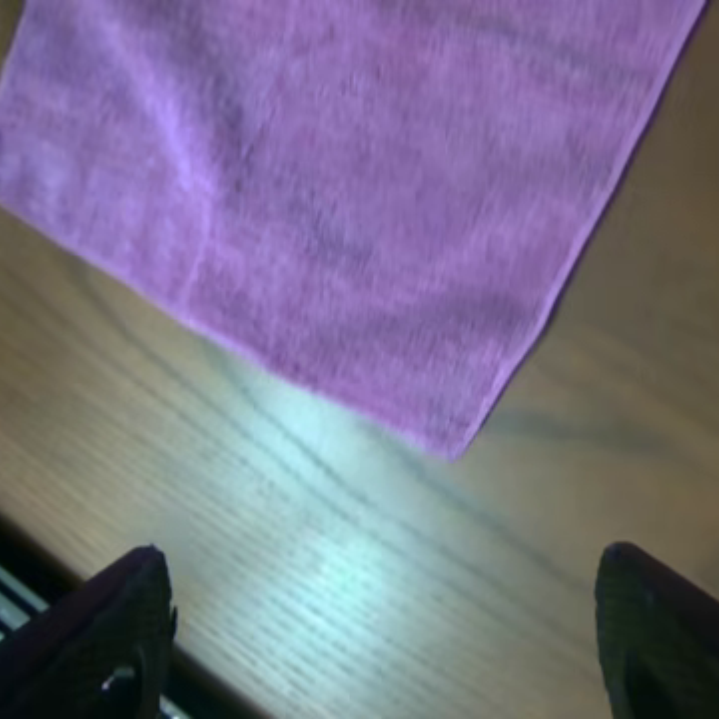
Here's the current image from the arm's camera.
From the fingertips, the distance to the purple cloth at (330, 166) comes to 21.0 centimeters.
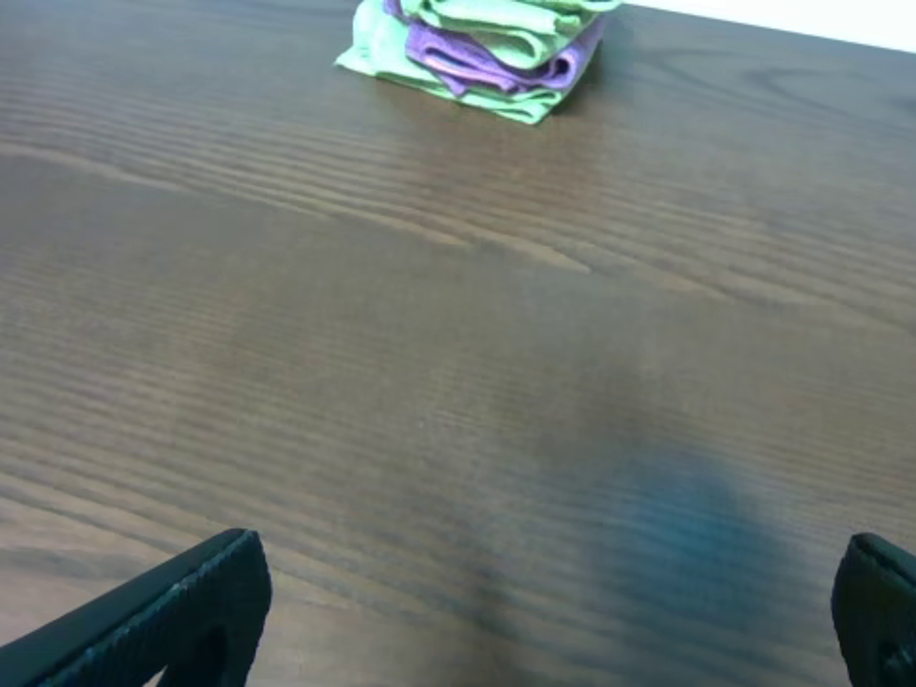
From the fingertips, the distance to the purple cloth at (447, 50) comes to 35.1 centimeters.
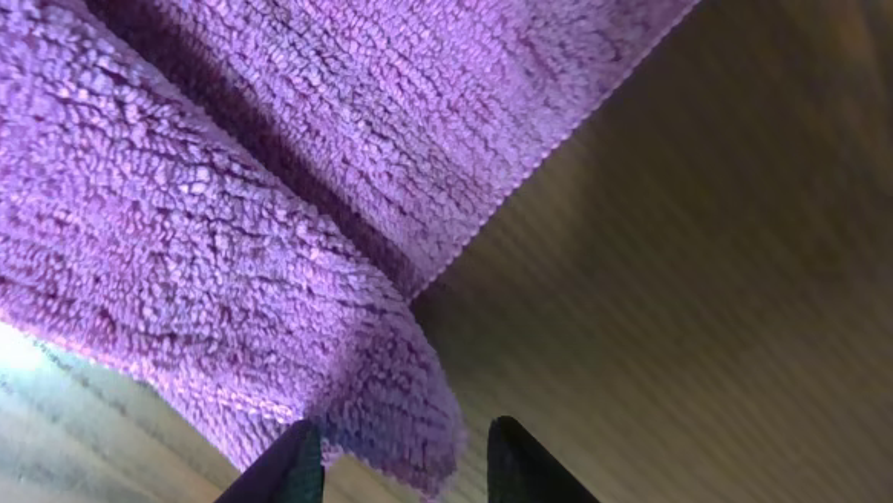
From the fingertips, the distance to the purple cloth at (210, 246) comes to 5.5 centimeters.
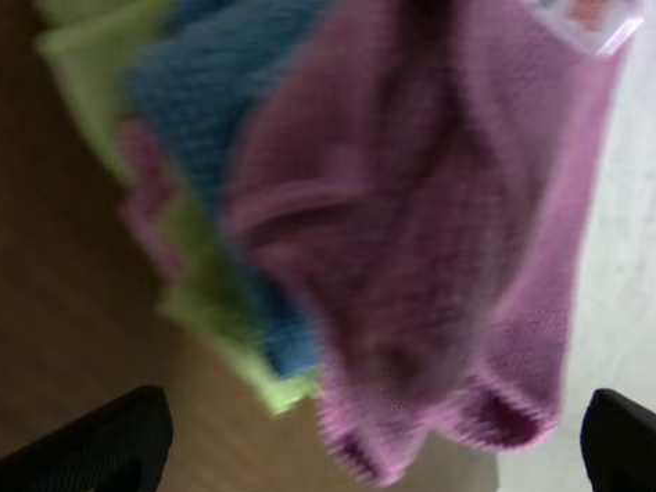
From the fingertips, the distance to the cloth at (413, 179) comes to 5.4 centimeters.
